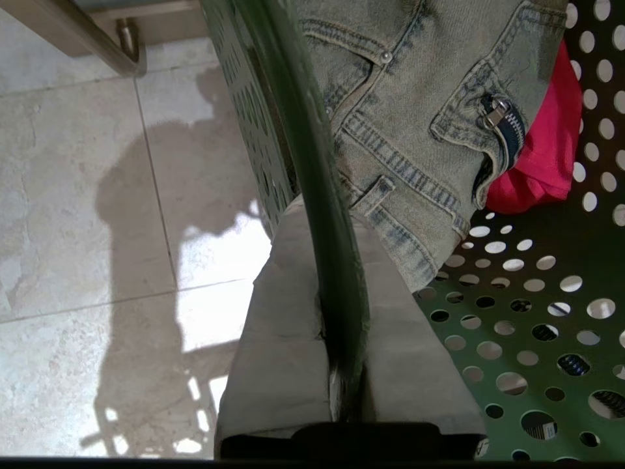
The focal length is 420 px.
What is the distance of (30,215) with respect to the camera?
26.10 inches

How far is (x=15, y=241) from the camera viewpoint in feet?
2.175

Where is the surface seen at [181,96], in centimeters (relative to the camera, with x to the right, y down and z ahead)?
(-21.6, -22.4, 67.7)

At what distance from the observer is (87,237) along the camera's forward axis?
671mm

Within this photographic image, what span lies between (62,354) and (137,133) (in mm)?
392

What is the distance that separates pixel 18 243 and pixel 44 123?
20.3 centimetres

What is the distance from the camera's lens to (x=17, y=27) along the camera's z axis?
65.0cm

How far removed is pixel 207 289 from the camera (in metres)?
0.689

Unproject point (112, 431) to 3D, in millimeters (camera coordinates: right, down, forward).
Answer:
(-344, 338, 692)

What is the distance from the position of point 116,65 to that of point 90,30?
0.386 feet

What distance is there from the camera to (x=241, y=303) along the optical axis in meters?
0.694

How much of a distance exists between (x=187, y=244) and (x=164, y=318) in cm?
13.0

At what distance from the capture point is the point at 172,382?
0.694 metres

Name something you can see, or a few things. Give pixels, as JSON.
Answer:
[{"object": "red garment", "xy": [540, 156]}]

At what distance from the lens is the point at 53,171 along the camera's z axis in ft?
2.176
